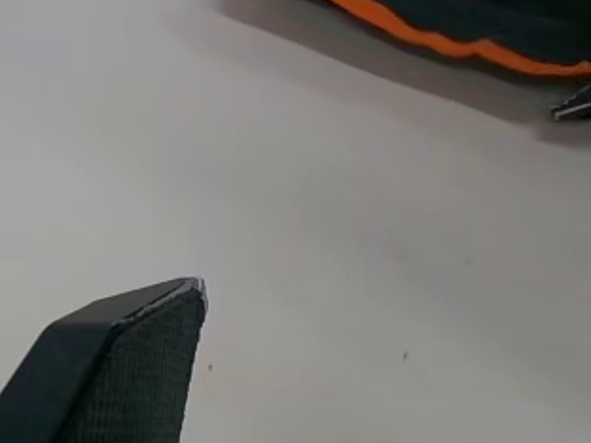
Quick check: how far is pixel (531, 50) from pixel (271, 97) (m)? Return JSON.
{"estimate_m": 0.084}
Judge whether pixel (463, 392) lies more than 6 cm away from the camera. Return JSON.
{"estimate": true}
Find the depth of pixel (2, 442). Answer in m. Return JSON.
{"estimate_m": 0.065}
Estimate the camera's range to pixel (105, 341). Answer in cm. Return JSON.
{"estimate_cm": 7.5}
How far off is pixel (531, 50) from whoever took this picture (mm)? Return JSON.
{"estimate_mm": 233}
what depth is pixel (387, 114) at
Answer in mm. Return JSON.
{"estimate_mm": 228}
